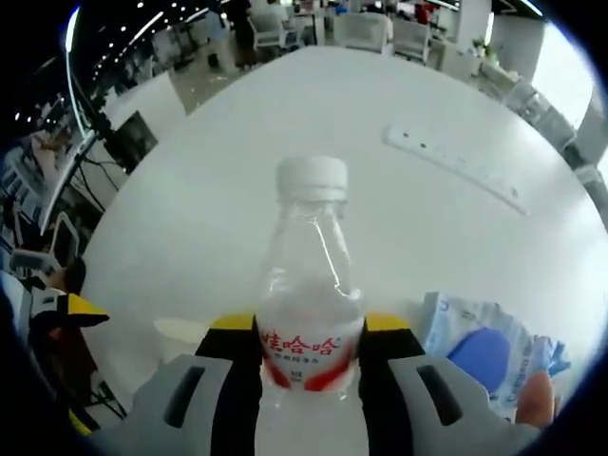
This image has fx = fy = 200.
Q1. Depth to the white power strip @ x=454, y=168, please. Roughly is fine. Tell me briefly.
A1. The white power strip @ x=454, y=168 appears at a camera distance of 24 centimeters.

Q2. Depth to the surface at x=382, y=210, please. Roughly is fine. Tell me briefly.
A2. The surface at x=382, y=210 appears at a camera distance of 21 centimeters.

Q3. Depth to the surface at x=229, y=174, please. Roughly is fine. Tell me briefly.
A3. The surface at x=229, y=174 appears at a camera distance of 26 centimeters.

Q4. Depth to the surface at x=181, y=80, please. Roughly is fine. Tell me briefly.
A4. The surface at x=181, y=80 appears at a camera distance of 276 centimeters.

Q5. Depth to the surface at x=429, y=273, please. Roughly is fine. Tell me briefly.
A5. The surface at x=429, y=273 appears at a camera distance of 17 centimeters.

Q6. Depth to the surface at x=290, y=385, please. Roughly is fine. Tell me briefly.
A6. The surface at x=290, y=385 appears at a camera distance of 7 centimeters.

